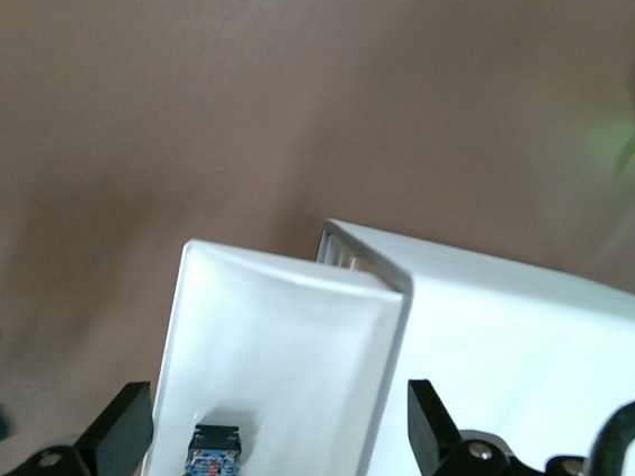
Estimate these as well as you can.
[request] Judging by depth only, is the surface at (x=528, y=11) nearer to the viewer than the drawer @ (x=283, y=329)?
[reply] no
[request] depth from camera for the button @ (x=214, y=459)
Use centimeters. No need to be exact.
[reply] Its depth is about 30 cm.
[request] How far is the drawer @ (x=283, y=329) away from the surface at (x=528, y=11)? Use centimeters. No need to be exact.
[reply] About 48 cm, straight-line.
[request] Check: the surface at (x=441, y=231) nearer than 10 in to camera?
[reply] no
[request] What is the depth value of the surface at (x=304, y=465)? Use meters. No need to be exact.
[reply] That's 0.34 m.
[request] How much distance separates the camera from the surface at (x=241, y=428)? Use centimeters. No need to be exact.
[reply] Depth: 33 cm.
